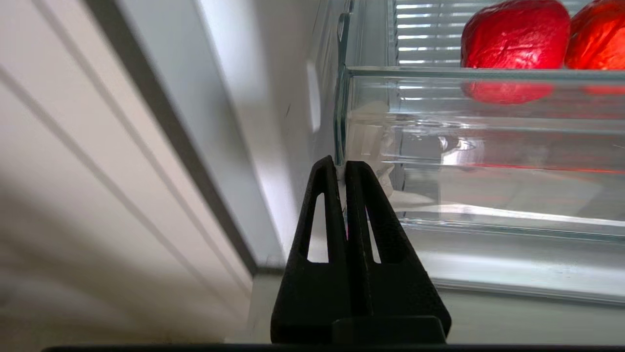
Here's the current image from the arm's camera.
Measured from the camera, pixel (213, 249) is 32.1 cm away.
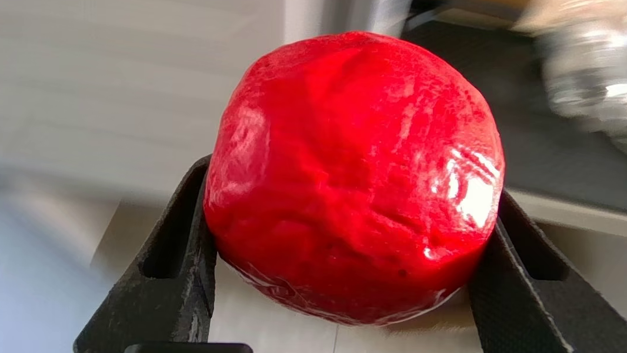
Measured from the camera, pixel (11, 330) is 70.3 cm away.
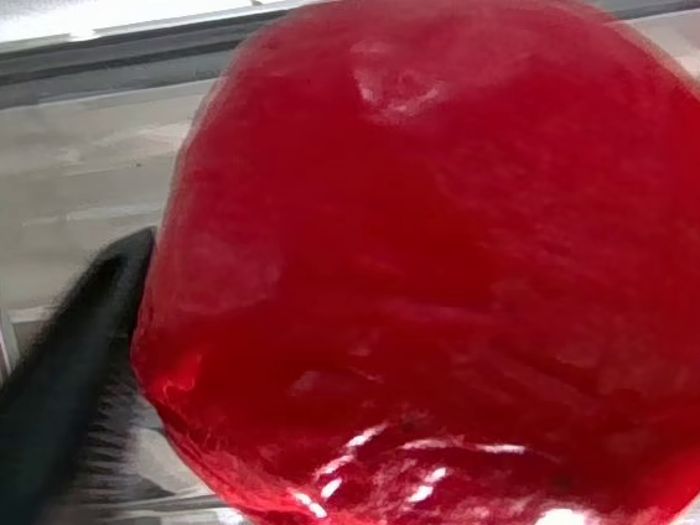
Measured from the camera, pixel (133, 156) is 21.8 cm away.
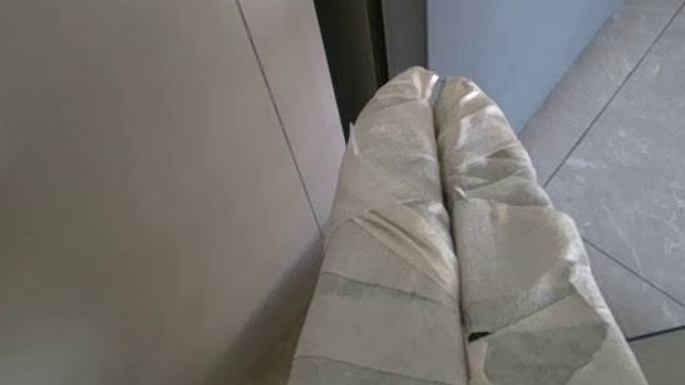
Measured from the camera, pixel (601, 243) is 110.1 cm away.
